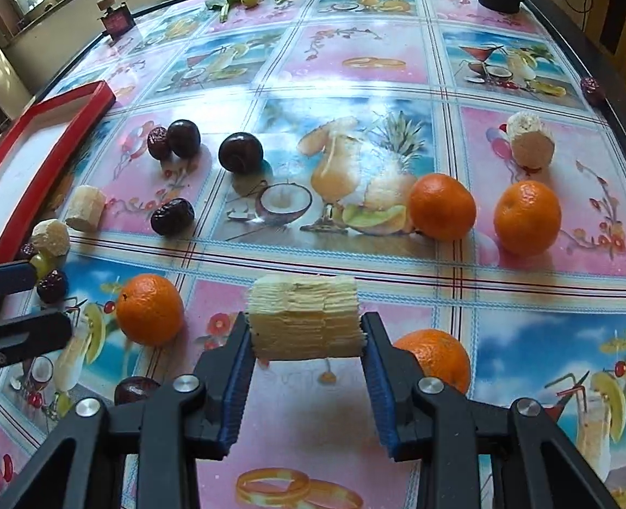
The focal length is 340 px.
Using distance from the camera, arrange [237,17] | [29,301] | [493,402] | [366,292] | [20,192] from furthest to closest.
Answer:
1. [237,17]
2. [20,192]
3. [29,301]
4. [366,292]
5. [493,402]

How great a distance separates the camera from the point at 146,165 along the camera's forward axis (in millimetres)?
228

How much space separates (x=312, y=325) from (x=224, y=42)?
0.35 metres

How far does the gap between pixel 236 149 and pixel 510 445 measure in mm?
192

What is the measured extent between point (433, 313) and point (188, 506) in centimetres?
12.7

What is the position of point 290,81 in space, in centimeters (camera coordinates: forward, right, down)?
(24.6, -1.8, -14.0)

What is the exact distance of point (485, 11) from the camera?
0.28 m

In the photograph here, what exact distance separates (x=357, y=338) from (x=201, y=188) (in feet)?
0.49

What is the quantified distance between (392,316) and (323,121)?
14.0 centimetres

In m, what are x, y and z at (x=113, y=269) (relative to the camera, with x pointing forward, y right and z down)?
(0.187, -0.128, 0.011)

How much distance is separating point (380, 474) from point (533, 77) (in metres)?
0.31

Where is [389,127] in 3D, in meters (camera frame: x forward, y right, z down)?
(0.204, 0.051, -0.083)

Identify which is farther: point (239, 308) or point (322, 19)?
point (322, 19)

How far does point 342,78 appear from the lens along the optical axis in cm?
23.7

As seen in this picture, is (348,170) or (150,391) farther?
(348,170)

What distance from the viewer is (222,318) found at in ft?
0.53

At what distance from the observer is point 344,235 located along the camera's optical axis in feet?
0.56

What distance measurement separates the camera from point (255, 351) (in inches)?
4.29

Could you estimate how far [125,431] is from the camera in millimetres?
63

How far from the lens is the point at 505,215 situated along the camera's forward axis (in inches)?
5.39

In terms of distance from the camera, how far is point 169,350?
0.16 metres

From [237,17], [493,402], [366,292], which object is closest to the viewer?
[493,402]

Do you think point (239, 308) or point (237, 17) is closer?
point (239, 308)
